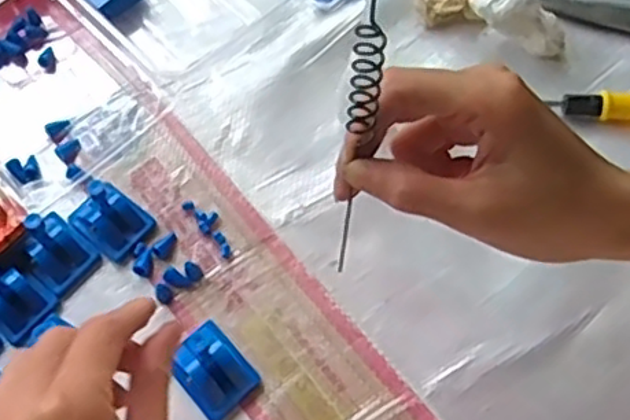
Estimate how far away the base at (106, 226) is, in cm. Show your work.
Opposite edges: (89, 184), (151, 236)
True span ≈ 4.7 cm
Apparent span = √((151 − 89)² + (236 − 184)²) = 81 px
Focal length ≈ 770 px
Depth = focal length × true span ÷ apparent span = 770 × 4.7 ÷ 81 = 44.7 cm
